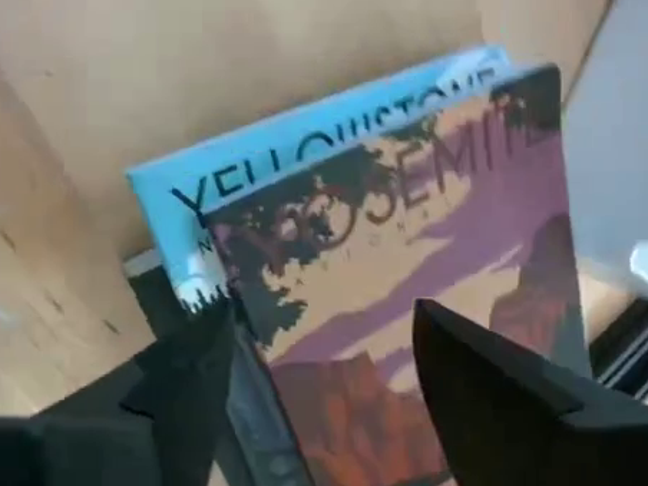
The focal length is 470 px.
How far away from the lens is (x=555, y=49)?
0.794ft

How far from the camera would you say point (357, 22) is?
0.179 m

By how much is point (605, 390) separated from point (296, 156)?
4.06 inches

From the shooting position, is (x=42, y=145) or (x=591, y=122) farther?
(x=591, y=122)

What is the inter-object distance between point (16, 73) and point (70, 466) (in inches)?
5.01

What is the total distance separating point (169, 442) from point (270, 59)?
137 mm

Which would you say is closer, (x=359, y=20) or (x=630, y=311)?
(x=359, y=20)

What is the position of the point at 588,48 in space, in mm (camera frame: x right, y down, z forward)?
(140, -103, 256)

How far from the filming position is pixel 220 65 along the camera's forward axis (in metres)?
0.155

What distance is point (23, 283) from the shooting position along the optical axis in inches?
5.47

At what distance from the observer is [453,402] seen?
87 millimetres

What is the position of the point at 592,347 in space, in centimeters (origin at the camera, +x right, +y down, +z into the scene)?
(19.2, 7.5, 34.5)

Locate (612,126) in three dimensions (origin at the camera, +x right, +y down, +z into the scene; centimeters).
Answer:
(13.8, -5.6, 23.2)

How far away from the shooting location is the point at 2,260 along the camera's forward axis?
0.440 feet

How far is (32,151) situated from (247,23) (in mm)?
80

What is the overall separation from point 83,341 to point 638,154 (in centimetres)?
24.7

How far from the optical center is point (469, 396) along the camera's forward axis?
8.2cm

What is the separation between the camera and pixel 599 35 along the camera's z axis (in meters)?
0.247

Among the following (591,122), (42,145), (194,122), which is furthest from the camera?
(591,122)

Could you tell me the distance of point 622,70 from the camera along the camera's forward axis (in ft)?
0.770

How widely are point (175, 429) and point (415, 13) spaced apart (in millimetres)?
184

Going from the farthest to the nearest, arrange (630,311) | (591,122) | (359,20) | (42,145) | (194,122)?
(630,311), (591,122), (359,20), (194,122), (42,145)

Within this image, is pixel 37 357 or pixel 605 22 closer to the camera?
pixel 37 357
